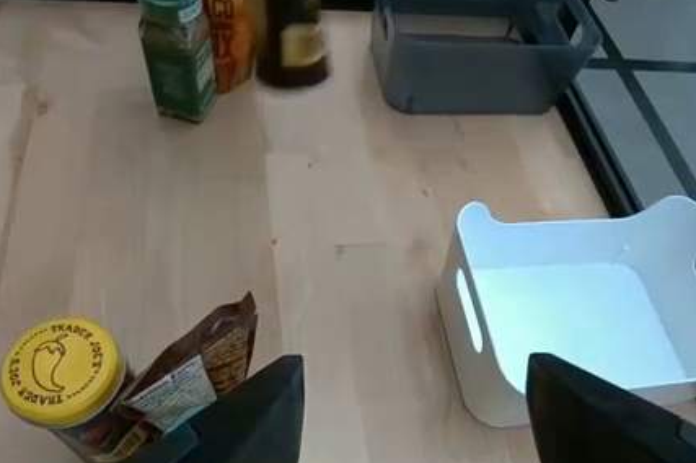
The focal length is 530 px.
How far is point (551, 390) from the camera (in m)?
0.09
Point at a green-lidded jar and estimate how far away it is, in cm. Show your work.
Position in the image: (173, 23)
Opposite edges: (145, 59), (211, 48)
Apparent span = √((211 − 145)² + (59 − 48)²) = 67 px
Physical span ≈ 5.1 cm
Distance = focal length × physical span ÷ apparent span = 530 × 5.1 ÷ 67 = 40.3 cm
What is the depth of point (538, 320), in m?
0.40
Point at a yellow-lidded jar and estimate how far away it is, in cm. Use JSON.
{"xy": [64, 365], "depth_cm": 22.9}
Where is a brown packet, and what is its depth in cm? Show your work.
Position in the image: (199, 369)
Opposite edges: (135, 420), (256, 323)
Apparent span = √((256 − 135)² + (420 − 323)²) = 155 px
Physical span ≈ 7.2 cm
Distance = focal length × physical span ÷ apparent span = 530 × 7.2 ÷ 155 = 24.6 cm
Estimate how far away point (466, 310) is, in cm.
33.5
